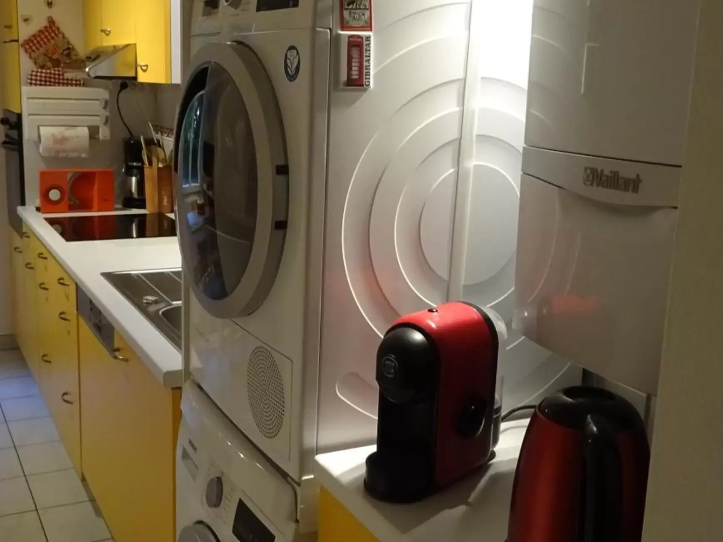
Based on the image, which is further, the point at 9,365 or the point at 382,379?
the point at 9,365

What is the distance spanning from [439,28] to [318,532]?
813 millimetres

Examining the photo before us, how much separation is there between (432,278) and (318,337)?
221 mm

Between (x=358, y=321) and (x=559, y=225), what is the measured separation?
422 mm

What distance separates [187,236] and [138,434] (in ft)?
2.24

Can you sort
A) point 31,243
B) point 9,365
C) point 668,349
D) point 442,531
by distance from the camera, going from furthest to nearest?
point 9,365
point 31,243
point 442,531
point 668,349

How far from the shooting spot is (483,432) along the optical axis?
4.14 ft

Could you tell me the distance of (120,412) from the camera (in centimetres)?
221

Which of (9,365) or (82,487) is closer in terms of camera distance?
(82,487)

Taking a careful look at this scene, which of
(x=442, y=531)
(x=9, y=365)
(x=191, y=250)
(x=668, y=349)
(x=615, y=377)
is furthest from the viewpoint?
(x=9, y=365)

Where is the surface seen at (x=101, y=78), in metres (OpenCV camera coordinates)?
(-1.09, -0.81, 3.52)

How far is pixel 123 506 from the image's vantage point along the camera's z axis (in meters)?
2.26

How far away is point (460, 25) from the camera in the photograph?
1282 millimetres

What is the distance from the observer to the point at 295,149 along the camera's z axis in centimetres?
124

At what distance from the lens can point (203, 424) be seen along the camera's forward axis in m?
1.62

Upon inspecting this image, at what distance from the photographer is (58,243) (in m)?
2.95

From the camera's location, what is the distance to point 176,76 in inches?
100

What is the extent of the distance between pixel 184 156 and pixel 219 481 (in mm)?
606

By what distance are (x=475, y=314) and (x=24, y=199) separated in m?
3.04

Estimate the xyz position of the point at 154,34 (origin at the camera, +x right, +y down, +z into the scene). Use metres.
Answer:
(-0.68, -0.78, 2.74)

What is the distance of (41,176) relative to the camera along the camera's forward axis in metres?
3.54

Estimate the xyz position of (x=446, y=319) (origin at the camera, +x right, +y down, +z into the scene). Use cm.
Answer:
(12, 7, 117)

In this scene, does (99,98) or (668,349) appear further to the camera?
(99,98)
